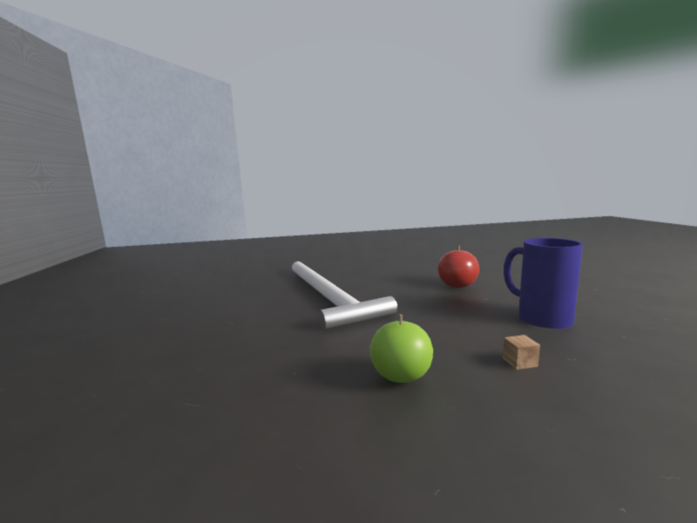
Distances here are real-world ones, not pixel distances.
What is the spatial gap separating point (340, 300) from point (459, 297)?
201 millimetres

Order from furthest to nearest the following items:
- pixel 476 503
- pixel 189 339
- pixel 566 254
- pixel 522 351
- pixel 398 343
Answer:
pixel 189 339, pixel 566 254, pixel 522 351, pixel 398 343, pixel 476 503

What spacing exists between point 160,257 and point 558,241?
3.165 feet

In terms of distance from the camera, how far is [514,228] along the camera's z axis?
1237mm

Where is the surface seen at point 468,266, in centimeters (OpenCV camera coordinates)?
(20.2, 0.8, 60.2)

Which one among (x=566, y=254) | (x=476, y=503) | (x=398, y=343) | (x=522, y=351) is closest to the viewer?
(x=476, y=503)

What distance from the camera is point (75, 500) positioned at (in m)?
0.236

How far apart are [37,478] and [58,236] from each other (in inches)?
37.71

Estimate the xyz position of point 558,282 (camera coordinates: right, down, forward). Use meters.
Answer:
(0.262, 0.027, 0.444)

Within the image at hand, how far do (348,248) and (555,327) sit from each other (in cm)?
62.8

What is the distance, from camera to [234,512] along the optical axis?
22.3cm

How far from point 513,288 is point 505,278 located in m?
0.018

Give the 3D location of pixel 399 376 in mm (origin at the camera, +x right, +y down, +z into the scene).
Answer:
(48, 108, 333)

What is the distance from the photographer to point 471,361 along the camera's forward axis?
15.29 inches

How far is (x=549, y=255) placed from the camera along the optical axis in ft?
1.447

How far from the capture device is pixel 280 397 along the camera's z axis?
1.112ft

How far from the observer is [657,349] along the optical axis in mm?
396

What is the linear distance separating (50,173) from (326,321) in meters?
0.979

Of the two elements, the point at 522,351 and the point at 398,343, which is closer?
the point at 398,343

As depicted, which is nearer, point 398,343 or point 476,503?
point 476,503

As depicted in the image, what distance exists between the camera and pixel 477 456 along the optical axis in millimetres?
259

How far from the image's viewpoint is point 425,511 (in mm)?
219
